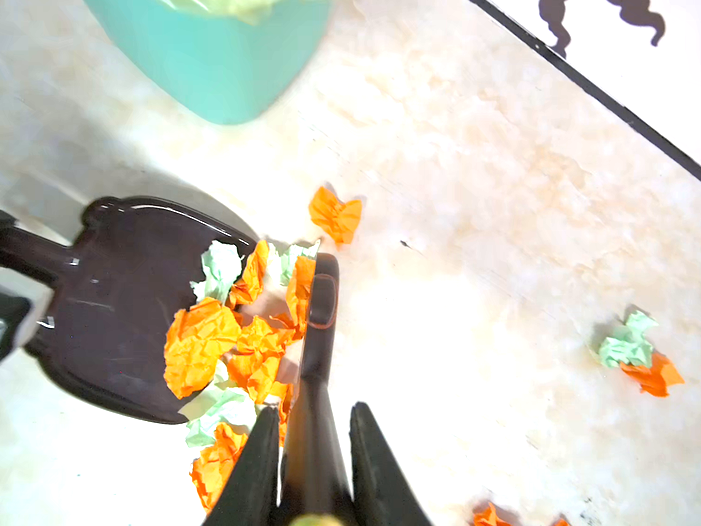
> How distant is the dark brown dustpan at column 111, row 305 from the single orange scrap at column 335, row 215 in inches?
Approximately 8.6 in.
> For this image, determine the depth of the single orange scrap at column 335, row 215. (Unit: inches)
Approximately 12.6 in.
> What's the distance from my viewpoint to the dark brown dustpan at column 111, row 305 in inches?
Approximately 10.0 in.
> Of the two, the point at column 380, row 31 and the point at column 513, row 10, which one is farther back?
The point at column 513, row 10.
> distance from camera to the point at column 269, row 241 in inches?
Approximately 12.1 in.
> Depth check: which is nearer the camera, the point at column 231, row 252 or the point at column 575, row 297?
The point at column 231, row 252.
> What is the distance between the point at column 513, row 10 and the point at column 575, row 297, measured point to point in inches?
Approximately 13.6 in.
